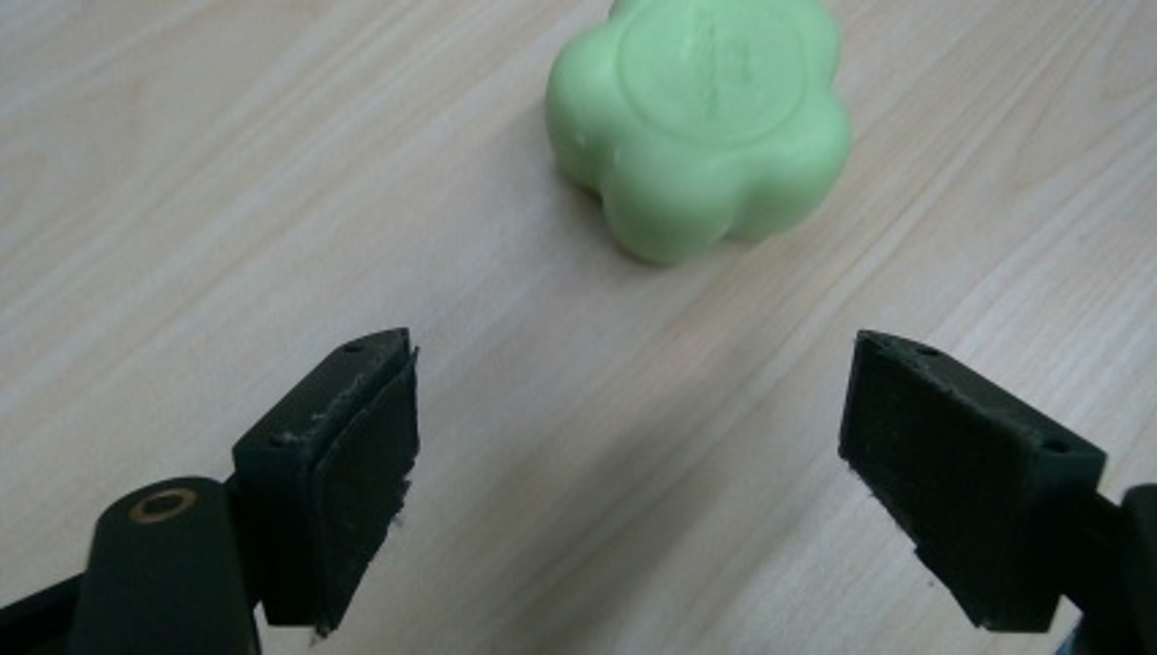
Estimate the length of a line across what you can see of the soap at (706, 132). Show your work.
Actual size ≈ 6.1 cm
Edge pixels: (549, 132), (847, 132)
Size in the image = 847 − 549 = 298 px
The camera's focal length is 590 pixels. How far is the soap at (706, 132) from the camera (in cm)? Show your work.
Depth = focal length × actual size / size in the image = 590 × 6.1 / 298 = 12.1 cm
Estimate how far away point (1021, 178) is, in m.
0.150
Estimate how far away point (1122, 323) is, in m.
0.140
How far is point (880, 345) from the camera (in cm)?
8.8
